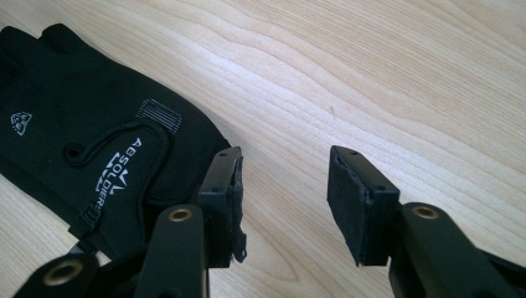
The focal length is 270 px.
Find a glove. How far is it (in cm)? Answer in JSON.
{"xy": [111, 145], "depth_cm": 14.8}
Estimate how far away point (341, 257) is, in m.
0.156
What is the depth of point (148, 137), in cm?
14.8
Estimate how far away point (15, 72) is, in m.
0.187
